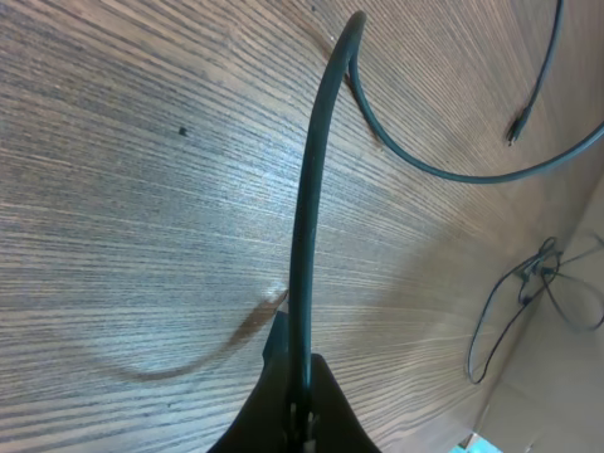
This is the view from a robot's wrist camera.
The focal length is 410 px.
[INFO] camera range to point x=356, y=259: 10 inches.
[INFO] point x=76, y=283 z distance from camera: 5 inches.
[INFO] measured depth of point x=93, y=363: 6 inches.
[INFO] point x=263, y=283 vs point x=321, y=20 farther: Point x=263, y=283.
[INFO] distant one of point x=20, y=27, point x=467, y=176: Point x=467, y=176.
